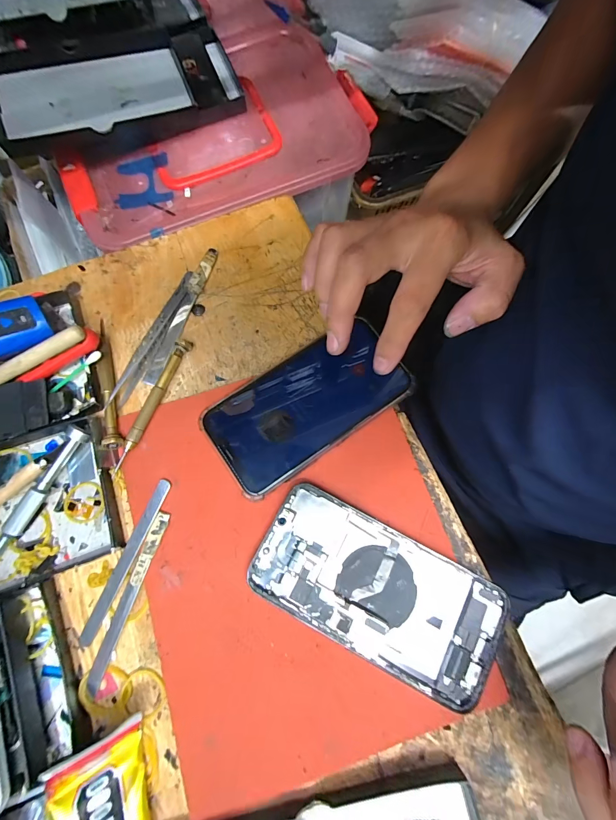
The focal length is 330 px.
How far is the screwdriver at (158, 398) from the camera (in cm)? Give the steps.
Edge pixels: (186, 340), (113, 472)
Physical size parallel to the image plane ≈ 11.4 cm
Size in pixels = √((186 - 113)² + (472 - 340)²) = 151 px
Depth = focal length × physical size / size in pixels = 330 × 11.4 / 151 = 24.9 cm
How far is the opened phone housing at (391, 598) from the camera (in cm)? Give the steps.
Edge pixels: (267, 530), (494, 661)
Physical size parallel to the image plane ≈ 17.3 cm
Size in pixels = √((494 - 267)² + (661 - 530)²) = 262 px
Depth = focal length × physical size / size in pixels = 330 × 17.3 / 262 = 21.8 cm
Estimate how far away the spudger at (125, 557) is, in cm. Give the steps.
Edge pixels: (167, 480), (81, 647)
Physical size parallel to the image plane ≈ 12.8 cm
Size in pixels = √((167 - 81)² + (647 - 480)²) = 188 px
Depth = focal length × physical size / size in pixels = 330 × 12.8 / 188 = 22.5 cm
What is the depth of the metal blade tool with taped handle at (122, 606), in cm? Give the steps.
Edge pixels: (163, 512), (88, 695)
Physical size parallel to the image plane ≈ 13.0 cm
Size in pixels = √((163 - 88)² + (695 - 512)²) = 198 px
Depth = focal length × physical size / size in pixels = 330 × 13.0 / 198 = 21.7 cm
